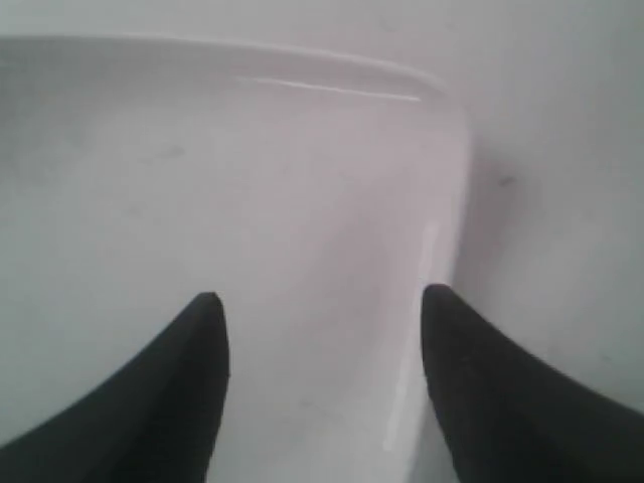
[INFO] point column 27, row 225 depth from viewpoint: 0.202 metres
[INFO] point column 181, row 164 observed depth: 0.211 metres
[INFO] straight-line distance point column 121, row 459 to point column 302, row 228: 0.168 metres
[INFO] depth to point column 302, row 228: 0.229 metres
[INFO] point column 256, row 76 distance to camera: 0.212 metres
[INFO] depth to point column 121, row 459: 0.064 metres
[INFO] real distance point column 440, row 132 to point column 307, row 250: 0.084 metres
